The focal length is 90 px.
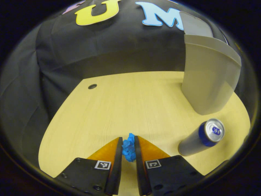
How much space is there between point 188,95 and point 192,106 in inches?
2.01

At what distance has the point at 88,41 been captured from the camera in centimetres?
38.1

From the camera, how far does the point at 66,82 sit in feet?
1.852

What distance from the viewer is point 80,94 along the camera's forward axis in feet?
1.253

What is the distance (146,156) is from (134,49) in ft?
1.808

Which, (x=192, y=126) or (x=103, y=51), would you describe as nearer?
(x=192, y=126)

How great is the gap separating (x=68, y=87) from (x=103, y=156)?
2.463ft

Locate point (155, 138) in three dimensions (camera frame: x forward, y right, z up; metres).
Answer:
(0.189, 0.064, -0.116)

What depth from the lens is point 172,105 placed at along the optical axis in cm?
27.6

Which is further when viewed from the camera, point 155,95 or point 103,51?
point 103,51

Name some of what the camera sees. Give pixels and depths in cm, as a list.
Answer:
- bench [127,103]: 30.7 cm

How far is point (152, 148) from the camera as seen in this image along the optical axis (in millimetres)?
94

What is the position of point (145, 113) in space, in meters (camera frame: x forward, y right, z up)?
(0.259, 0.046, -0.057)

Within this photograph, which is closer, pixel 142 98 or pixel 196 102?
pixel 196 102

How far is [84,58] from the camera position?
45.9cm

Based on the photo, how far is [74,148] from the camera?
16.3 cm

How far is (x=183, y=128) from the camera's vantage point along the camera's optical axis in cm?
19.8

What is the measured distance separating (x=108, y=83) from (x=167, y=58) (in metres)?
0.426
